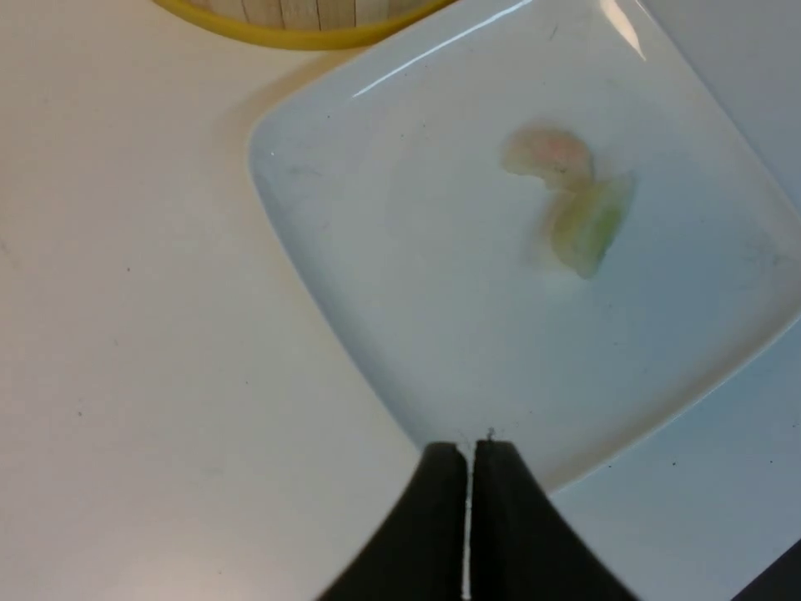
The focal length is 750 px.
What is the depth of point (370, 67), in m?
0.378
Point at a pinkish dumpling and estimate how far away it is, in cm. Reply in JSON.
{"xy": [546, 153], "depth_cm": 39.2}
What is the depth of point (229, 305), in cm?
36.0
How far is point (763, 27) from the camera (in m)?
0.432
